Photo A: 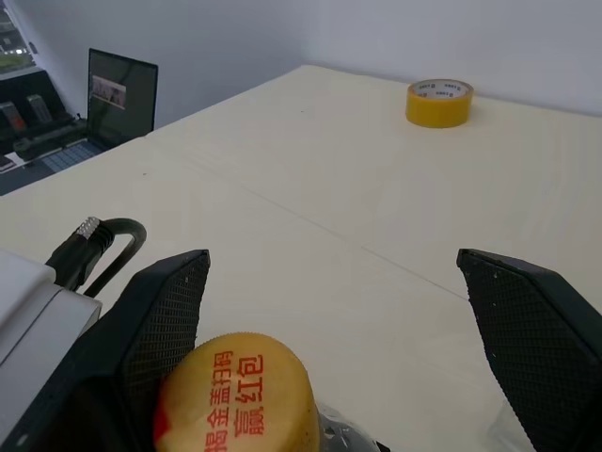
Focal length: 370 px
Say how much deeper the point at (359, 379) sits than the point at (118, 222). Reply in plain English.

It's 9.7 centimeters farther away.

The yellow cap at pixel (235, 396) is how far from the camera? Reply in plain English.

Around 6.9 centimeters.

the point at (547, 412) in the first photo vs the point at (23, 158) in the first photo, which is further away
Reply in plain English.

The point at (23, 158) in the first photo is the farther one.

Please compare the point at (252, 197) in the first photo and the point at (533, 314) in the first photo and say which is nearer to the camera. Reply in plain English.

The point at (533, 314) in the first photo, I think.

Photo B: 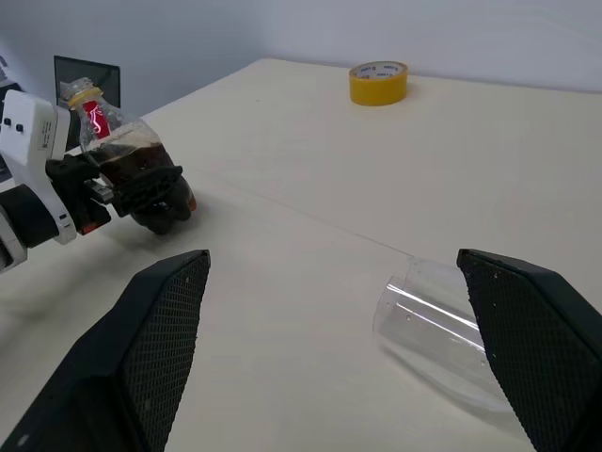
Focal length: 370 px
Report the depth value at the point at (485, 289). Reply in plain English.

Roughly 9.0 centimeters.

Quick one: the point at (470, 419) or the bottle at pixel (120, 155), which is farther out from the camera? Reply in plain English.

The bottle at pixel (120, 155) is further.

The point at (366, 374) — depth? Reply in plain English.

Its depth is about 23.6 centimeters.

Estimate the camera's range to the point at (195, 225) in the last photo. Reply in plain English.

Roughly 38.3 centimeters from the viewpoint.

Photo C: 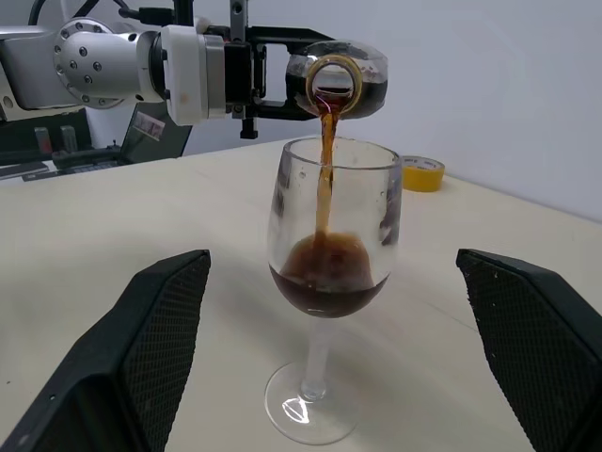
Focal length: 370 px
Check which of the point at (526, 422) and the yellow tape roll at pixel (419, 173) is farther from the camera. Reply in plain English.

I'd go with the yellow tape roll at pixel (419, 173).

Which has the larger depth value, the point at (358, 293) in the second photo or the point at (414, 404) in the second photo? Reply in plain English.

The point at (358, 293) in the second photo is further away.

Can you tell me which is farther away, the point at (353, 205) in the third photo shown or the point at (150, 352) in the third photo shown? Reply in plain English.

Probably the point at (353, 205) in the third photo shown.

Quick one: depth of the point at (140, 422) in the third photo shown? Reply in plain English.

It's 6.1 centimeters away.

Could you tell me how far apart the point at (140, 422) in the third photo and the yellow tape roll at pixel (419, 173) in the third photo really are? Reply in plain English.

I'd say 60.4 centimeters.

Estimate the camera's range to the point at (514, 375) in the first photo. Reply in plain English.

The camera is 7.7 centimeters from the point at (514, 375) in the first photo.

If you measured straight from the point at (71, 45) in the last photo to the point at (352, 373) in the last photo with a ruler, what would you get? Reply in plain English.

Straight line: 29.7 centimeters.

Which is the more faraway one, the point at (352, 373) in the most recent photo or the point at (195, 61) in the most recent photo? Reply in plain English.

The point at (352, 373) in the most recent photo is the more distant one.

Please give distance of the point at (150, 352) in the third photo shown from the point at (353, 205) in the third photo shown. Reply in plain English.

Just about 12.7 centimeters.

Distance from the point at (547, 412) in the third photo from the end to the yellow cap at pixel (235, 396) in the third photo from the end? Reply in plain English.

They're about 5.7 centimeters apart.

